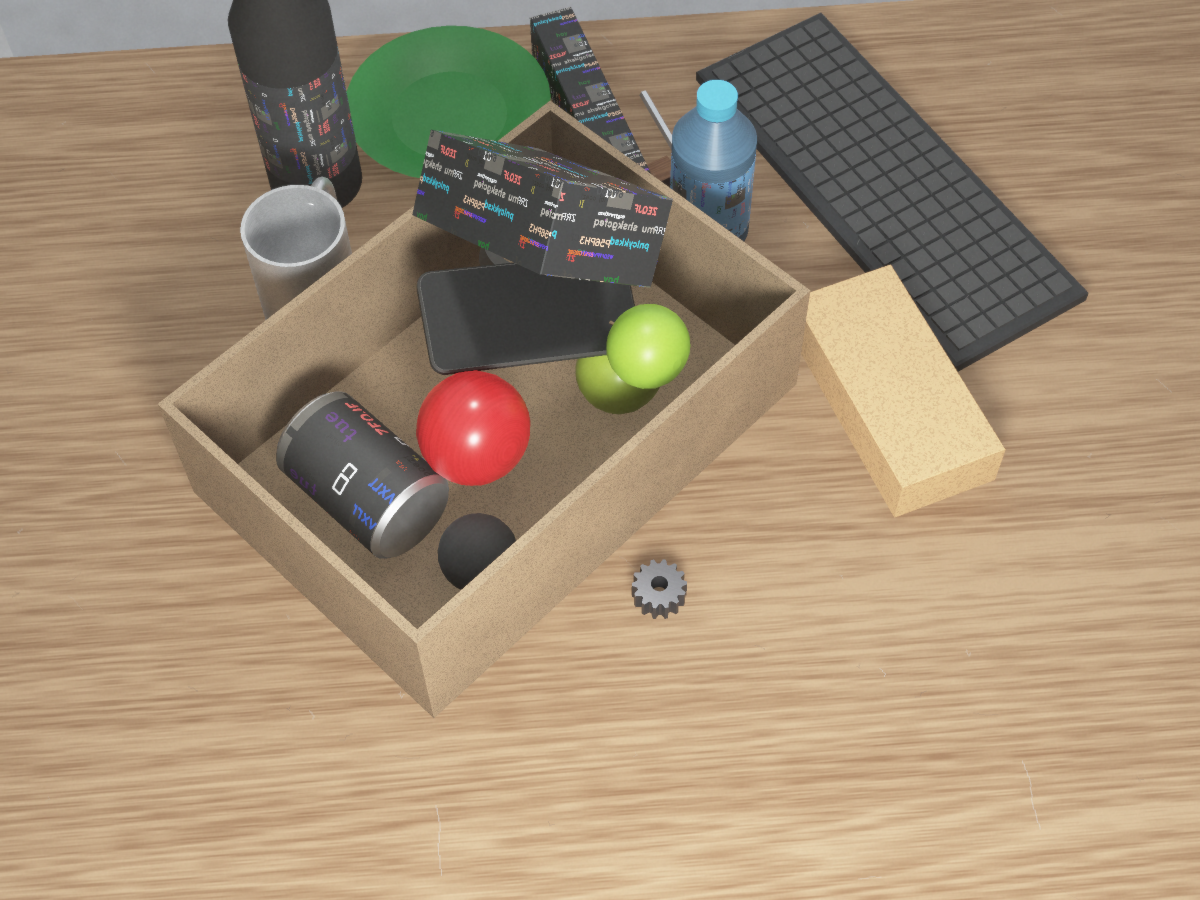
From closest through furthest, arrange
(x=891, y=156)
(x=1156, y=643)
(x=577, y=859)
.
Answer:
(x=577, y=859) < (x=1156, y=643) < (x=891, y=156)

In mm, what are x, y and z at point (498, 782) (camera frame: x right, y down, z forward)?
(-68, 224, 1199)

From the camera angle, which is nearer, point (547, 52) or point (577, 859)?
point (577, 859)

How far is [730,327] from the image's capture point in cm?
136.7

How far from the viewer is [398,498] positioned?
1227 mm

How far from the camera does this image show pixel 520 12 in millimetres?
1872

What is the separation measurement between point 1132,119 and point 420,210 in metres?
0.63

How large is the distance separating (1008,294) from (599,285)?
0.33 m

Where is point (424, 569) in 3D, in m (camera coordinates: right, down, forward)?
(-0.126, 0.086, 1.281)

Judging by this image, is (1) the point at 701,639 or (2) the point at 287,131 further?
(2) the point at 287,131

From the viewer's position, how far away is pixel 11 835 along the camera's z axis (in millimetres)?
1184

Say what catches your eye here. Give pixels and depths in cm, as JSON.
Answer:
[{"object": "gear", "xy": [659, 598], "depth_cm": 125.0}, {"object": "bottle", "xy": [716, 157], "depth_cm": 133.1}]

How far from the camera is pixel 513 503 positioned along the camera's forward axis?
1308 millimetres

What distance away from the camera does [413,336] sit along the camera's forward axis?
54.61 inches

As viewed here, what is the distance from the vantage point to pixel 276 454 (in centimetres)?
127.5

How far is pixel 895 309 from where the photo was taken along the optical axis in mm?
1344

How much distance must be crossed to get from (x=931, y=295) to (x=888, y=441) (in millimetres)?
161

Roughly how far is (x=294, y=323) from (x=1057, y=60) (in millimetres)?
710
